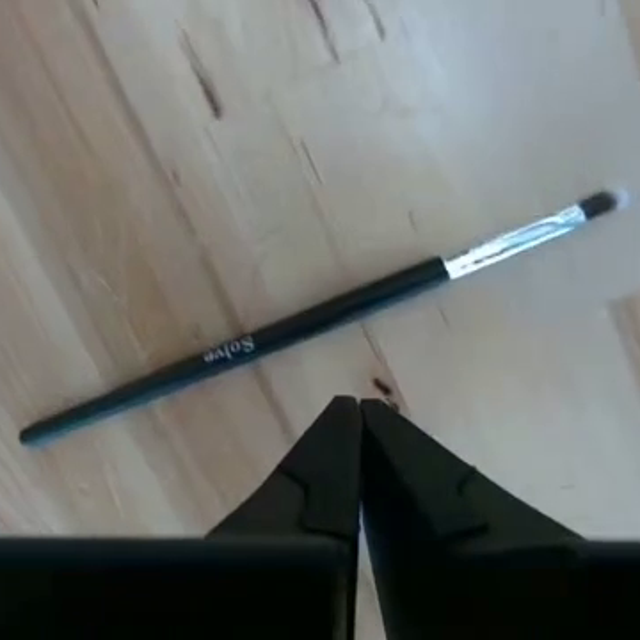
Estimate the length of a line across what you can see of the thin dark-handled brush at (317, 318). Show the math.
Physical size ≈ 14.3 cm
Endpoints: (19, 438), (622, 197)
Apparent size = √((622 − 19)² + (438 − 197)²) = 649 px
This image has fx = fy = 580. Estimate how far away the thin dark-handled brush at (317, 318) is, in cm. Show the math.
Distance from the camera = focal length × physical size / apparent size = 580 × 14.3 / 649 = 12.8 cm
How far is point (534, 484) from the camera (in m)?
0.135
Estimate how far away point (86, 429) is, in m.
0.135
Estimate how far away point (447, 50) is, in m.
0.115
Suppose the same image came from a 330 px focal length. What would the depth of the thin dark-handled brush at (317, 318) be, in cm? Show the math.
Distance from the camera = focal length × physical size / apparent size = 330 × 14.3 / 649 = 7.3 cm
